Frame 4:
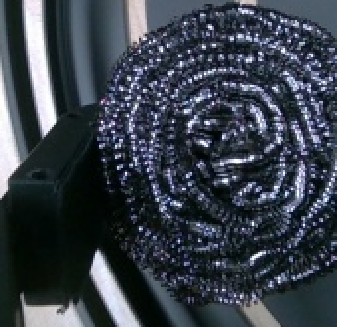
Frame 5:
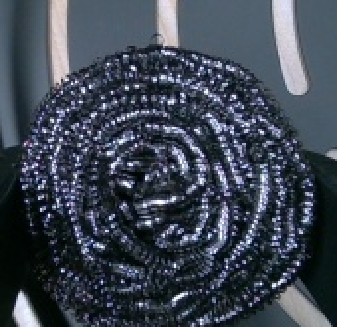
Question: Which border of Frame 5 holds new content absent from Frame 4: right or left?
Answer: right

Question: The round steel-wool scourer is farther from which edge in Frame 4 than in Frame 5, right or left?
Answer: left

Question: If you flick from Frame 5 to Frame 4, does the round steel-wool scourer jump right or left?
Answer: right

